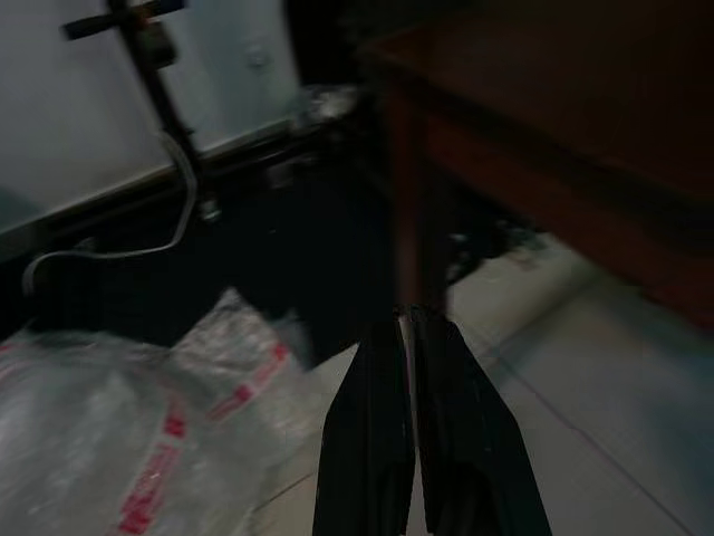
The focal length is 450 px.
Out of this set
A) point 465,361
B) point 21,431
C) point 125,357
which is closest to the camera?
point 465,361

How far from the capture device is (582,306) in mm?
884

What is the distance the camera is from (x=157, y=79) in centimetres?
97.3

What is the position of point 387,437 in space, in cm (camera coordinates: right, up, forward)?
(0.5, -2.6, 6.8)

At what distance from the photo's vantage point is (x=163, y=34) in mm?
909

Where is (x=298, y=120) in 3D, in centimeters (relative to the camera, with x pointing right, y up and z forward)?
(-15.5, 37.8, 121.9)

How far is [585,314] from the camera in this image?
873 millimetres

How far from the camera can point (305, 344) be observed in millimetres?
881

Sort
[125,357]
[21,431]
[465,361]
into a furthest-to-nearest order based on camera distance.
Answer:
[125,357]
[21,431]
[465,361]

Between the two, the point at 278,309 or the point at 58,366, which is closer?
the point at 58,366

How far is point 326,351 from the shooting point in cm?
86.9

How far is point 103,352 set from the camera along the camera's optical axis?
708 millimetres

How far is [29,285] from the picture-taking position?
95.5 centimetres

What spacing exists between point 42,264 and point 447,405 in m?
1.15

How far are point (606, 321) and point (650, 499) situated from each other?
30.8 cm

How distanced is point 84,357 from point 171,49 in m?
0.63

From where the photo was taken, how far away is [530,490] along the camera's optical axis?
0.07 meters

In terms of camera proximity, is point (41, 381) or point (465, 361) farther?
point (41, 381)

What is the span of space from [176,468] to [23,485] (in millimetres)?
161

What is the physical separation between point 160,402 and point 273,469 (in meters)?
0.22

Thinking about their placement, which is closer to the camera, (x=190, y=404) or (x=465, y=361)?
(x=465, y=361)

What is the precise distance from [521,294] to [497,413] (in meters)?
0.91

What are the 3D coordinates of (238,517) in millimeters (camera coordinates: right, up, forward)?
(-166, -359, 638)
